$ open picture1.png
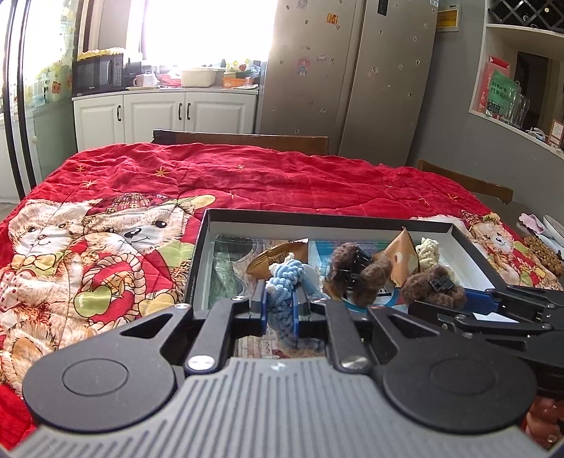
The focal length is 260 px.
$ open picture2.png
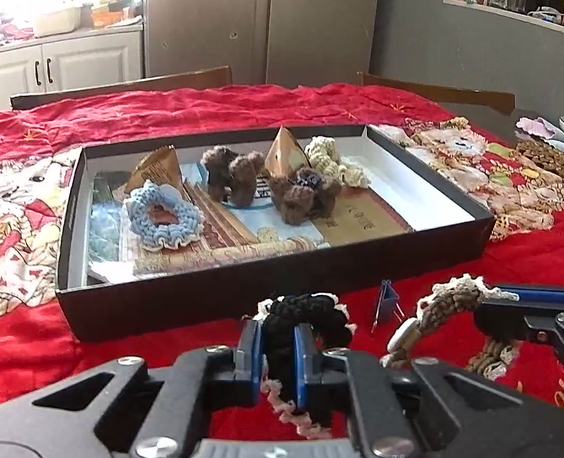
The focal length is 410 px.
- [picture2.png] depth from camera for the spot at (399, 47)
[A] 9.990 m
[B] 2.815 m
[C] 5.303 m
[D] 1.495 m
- [D]
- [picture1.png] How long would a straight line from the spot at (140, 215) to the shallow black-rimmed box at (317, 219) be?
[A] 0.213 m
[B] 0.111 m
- [A]
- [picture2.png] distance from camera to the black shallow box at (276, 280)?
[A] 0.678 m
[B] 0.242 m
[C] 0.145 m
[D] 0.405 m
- [B]
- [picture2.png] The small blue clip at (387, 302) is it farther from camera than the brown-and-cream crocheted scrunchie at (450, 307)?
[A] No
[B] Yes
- [B]
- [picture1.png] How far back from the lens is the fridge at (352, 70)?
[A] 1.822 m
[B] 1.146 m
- [B]
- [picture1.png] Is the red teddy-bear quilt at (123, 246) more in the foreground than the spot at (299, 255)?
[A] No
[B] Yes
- [A]
